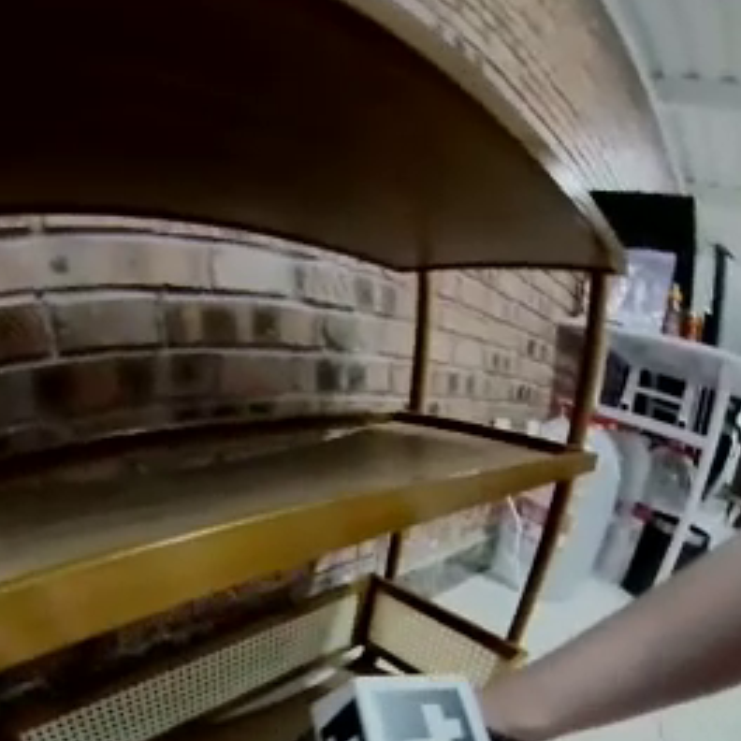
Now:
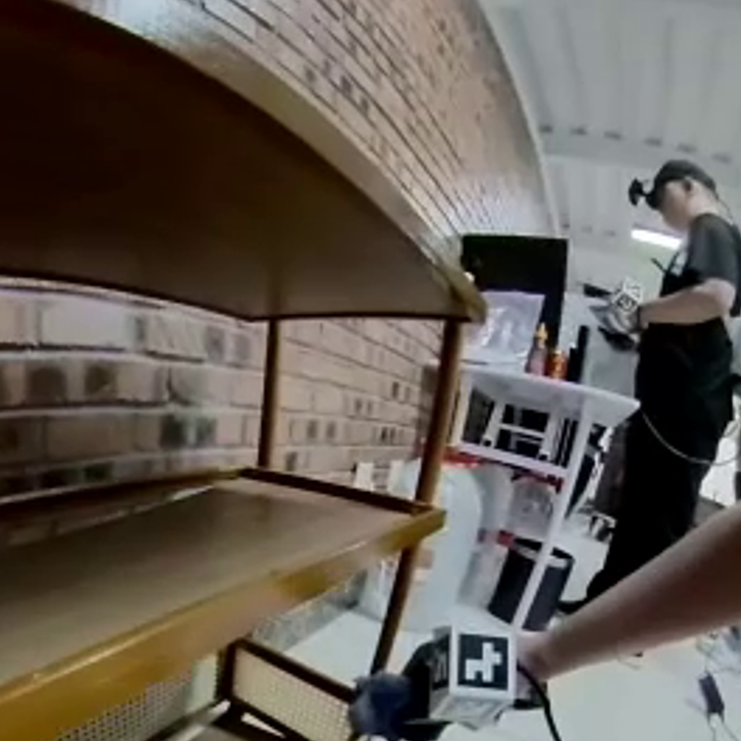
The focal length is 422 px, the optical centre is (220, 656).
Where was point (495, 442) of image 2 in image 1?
[632, 406]
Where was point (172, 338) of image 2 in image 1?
[327, 287]
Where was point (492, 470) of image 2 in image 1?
[629, 436]
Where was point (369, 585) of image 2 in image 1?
[502, 548]
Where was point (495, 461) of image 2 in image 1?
[632, 427]
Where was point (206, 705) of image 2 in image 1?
[341, 648]
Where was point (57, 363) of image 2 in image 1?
[228, 306]
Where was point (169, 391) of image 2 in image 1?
[325, 337]
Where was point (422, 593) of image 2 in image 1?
[560, 561]
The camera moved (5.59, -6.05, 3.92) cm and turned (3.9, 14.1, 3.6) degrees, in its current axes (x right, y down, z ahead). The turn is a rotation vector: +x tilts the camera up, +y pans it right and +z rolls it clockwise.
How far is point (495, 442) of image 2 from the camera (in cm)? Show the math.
Match in image 1: (632, 406)
Lens distortion: too large to triangulate
Depth by eye ≈ 105.3 cm
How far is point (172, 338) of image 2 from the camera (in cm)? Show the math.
Match in image 1: (327, 287)
Lens distortion: too large to triangulate
Depth by eye ≈ 46.7 cm
